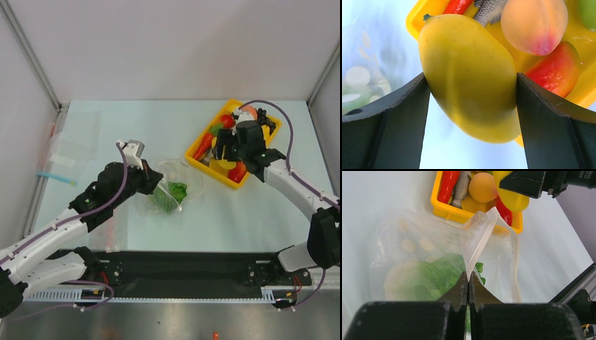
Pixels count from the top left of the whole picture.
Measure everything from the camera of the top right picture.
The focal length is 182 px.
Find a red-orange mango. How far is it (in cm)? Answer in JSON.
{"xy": [554, 70], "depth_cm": 22.0}
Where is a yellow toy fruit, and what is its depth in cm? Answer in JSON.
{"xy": [468, 77], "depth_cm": 11.3}
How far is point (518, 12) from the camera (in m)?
0.20
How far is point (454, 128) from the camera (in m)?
0.33
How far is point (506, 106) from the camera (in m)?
0.13
